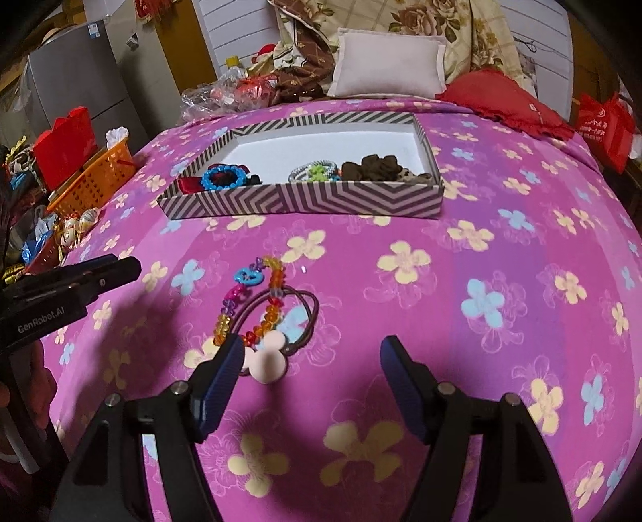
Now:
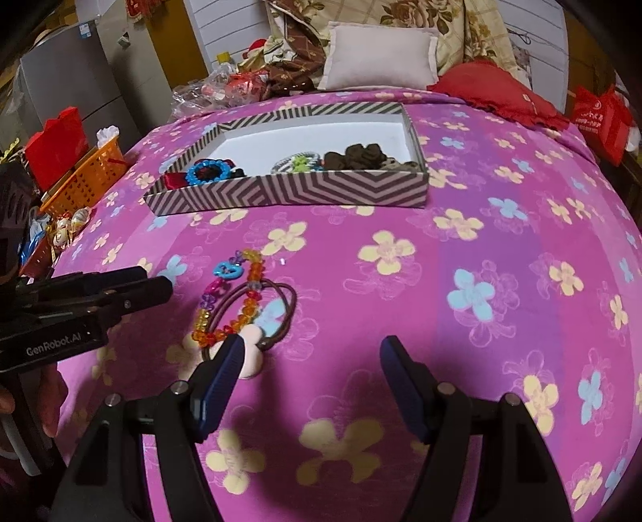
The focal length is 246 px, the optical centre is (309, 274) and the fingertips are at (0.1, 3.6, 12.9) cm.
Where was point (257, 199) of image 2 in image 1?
[275, 207]
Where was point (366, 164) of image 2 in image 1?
[384, 176]
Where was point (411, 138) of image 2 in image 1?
[424, 149]
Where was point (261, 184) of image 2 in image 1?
[280, 191]
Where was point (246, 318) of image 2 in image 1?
[269, 324]
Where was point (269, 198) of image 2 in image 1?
[288, 206]
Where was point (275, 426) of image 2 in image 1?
[297, 429]
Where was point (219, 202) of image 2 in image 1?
[236, 208]
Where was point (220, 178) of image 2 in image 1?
[236, 184]
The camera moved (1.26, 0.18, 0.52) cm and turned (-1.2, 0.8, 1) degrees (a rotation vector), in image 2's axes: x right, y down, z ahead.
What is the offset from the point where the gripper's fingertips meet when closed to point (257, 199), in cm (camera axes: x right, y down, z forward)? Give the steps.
Match in image 1: (275, 207)
Lens distortion: too large to triangulate
Depth ≈ 22.8 cm
Right of the camera ≈ -5.1 cm
Down from the camera ≈ -7.3 cm
Offset = (right, down, depth) - fingertips = (-5.1, -7.3, 22.8) - (0.1, 3.6, 12.9) = (-5.2, -10.9, 9.9) cm
Between the fingers? no
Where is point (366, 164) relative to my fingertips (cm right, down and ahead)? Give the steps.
Match in image 1: (384, 176)
Lens distortion: too large to triangulate
Depth ≈ 19.3 cm
Right of the camera ≈ 4.9 cm
Down from the camera ≈ -9.5 cm
Offset = (right, down, depth) - fingertips = (4.9, -9.5, 19.3) - (0.1, 3.6, 12.9) = (4.8, -13.1, 6.4) cm
Between the fingers? no
